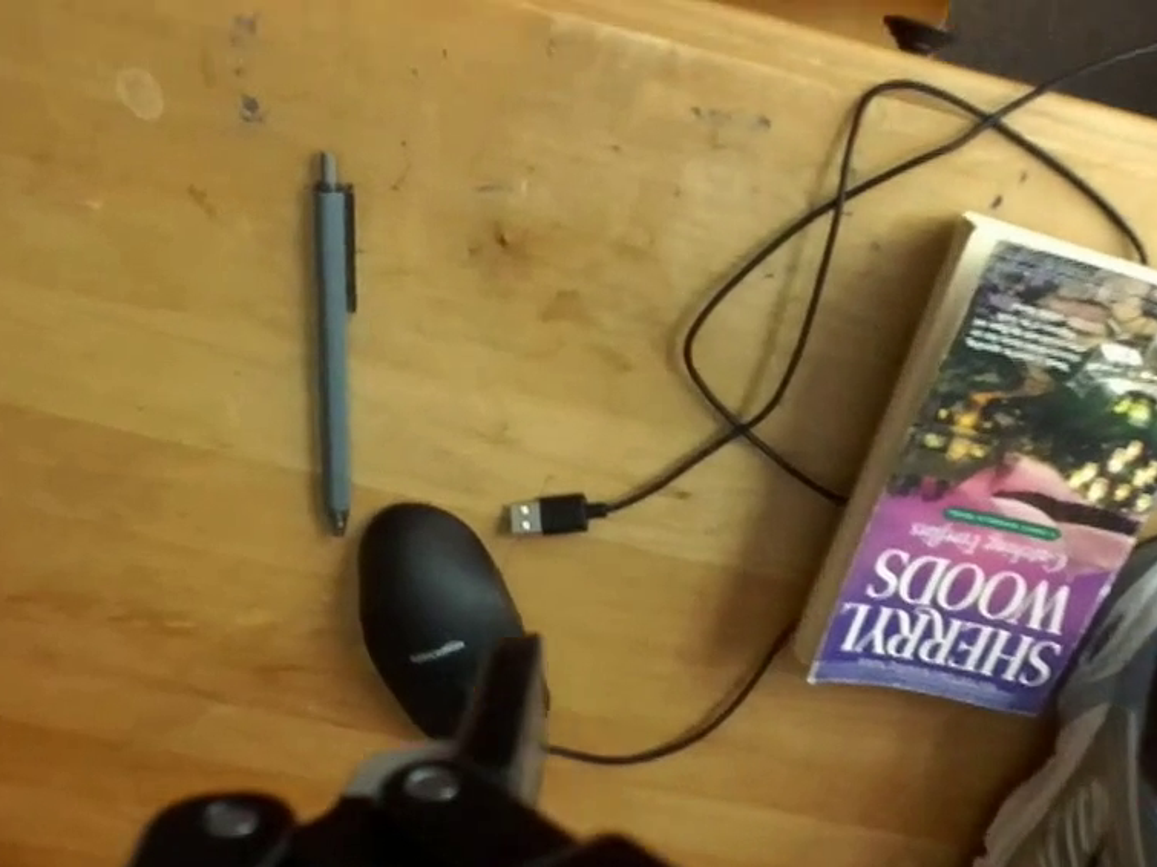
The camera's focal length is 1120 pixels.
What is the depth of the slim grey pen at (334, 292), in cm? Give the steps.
Actual size ≈ 13.5 cm
Endpoints: (334, 161), (334, 532)
Size in the image = 532 - 161 = 371 px
Depth = focal length * actual size / size in the image = 1120 * 13.5 / 371 = 40.8 cm
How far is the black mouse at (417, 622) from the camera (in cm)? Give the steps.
Actual size ≈ 5.9 cm
Endpoints: (367, 650), (500, 576)
Size in the image = sqrt((500 - 367)^2 + (650 - 576)^2) = 152 px
Depth = focal length * actual size / size in the image = 1120 * 5.9 / 152 = 43.5 cm
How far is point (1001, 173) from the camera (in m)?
0.39
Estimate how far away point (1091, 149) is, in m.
0.38
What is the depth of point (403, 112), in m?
0.38
